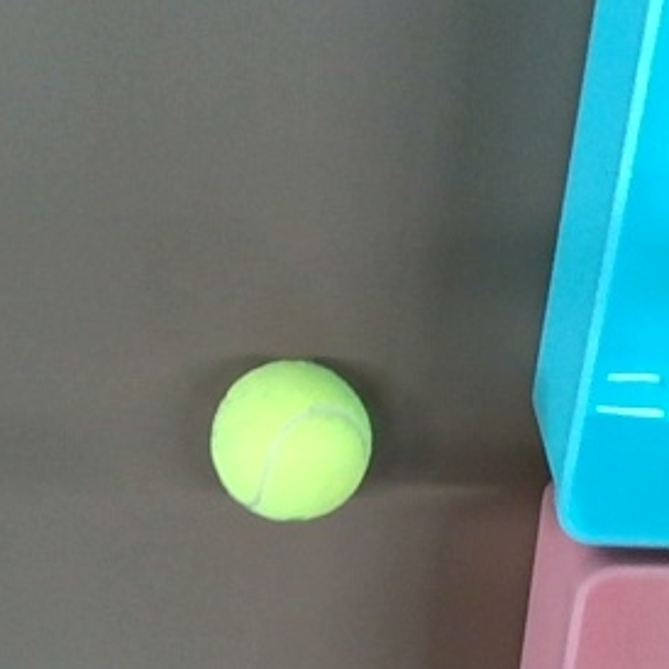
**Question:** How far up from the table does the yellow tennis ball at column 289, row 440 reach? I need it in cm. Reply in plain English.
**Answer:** It stands 5.9 centimeters high.

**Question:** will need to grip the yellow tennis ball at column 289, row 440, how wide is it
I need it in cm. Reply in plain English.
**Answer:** Maybe 6.5 centimeters.

